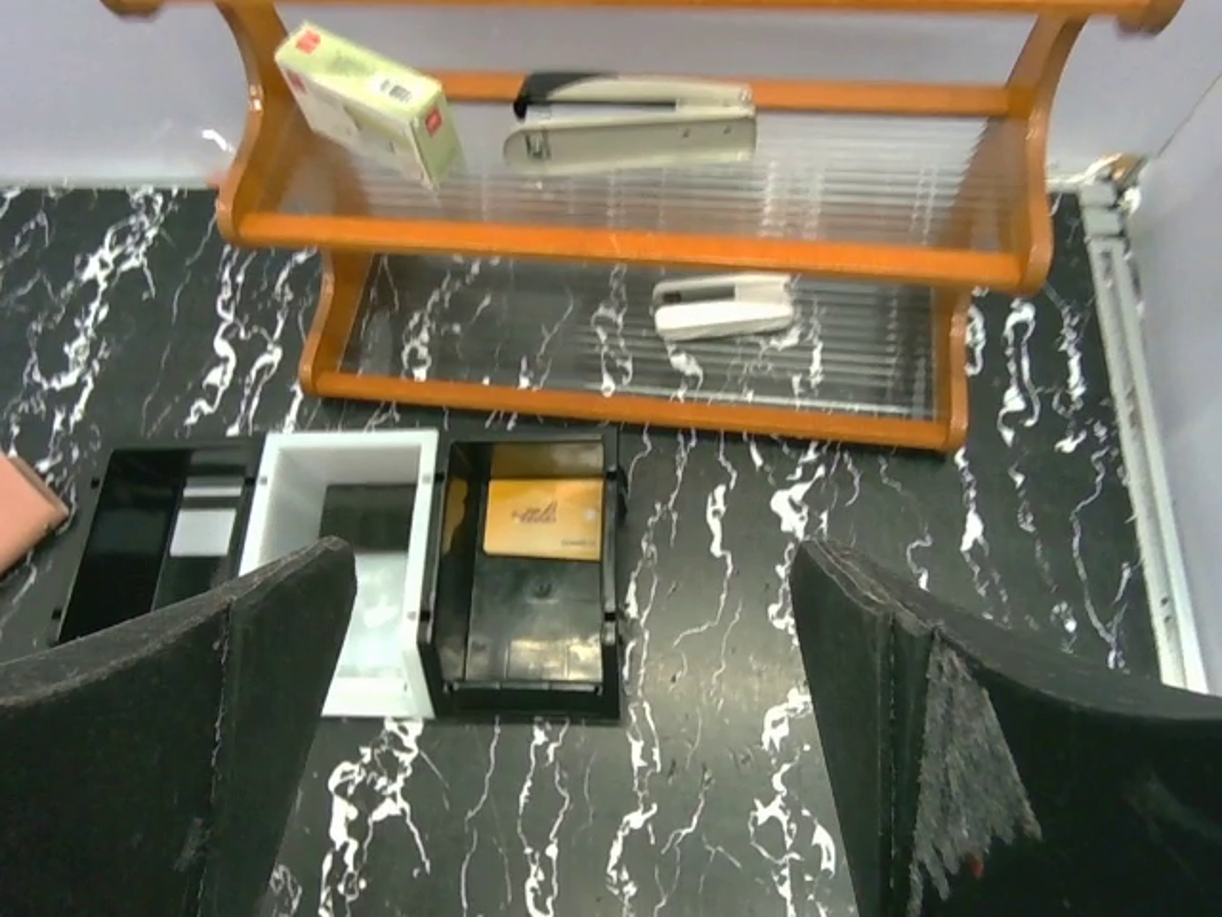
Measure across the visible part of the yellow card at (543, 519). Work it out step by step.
True size ~ 5.6 cm
Edges: (543, 480), (543, 556)
Size in the image = 556 - 480 = 76 px
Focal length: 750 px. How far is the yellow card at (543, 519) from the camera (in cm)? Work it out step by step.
Depth = focal length * true size / size in the image = 750 * 5.6 / 76 = 55.3 cm
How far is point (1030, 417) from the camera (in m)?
0.547
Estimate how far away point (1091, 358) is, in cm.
56.0
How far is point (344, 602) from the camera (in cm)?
14.3
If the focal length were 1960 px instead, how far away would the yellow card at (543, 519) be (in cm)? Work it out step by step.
Depth = focal length * true size / size in the image = 1960 * 5.6 / 76 = 144.4 cm
